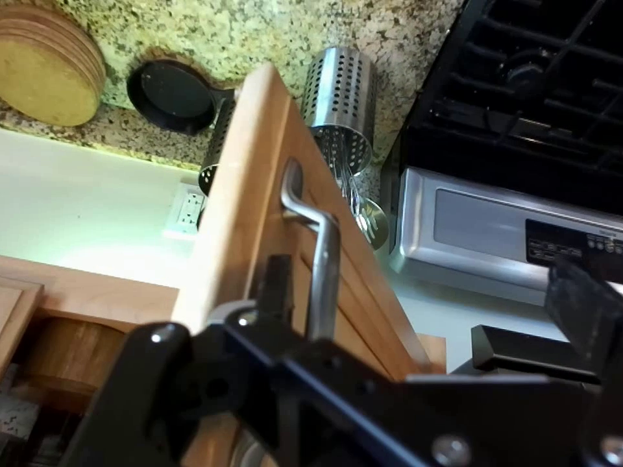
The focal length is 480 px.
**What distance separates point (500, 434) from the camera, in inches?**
3.2 in.

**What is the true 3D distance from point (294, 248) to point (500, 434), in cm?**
11.4 cm.

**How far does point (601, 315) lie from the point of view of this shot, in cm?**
12.5 cm.

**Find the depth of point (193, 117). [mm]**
918 mm.

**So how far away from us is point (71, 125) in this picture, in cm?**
88.9 cm.

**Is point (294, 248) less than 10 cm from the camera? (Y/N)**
N.

